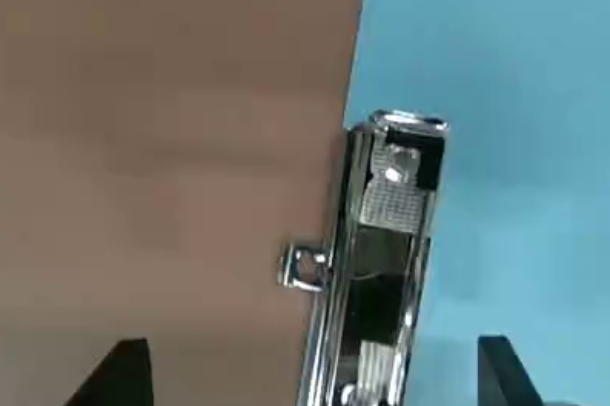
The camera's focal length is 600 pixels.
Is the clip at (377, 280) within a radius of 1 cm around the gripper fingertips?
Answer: Nope
